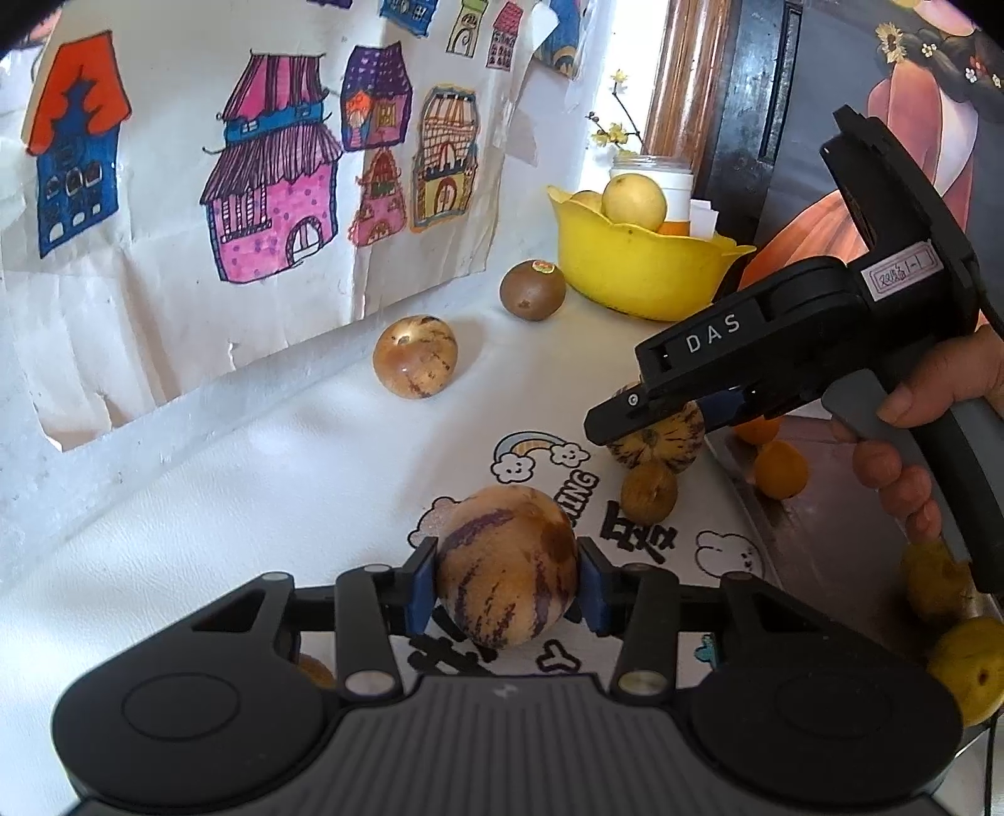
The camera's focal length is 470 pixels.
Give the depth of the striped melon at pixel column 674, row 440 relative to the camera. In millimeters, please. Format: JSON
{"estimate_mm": 210}
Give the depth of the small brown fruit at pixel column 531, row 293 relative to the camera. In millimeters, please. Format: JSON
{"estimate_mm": 368}
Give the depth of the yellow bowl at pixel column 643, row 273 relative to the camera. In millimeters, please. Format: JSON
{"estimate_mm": 383}
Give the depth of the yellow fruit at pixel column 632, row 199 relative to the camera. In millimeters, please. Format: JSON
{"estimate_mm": 333}
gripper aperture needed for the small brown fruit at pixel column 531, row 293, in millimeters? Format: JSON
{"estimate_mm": 56}
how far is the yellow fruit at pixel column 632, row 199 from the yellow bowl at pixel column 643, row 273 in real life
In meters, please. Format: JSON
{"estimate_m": 0.071}
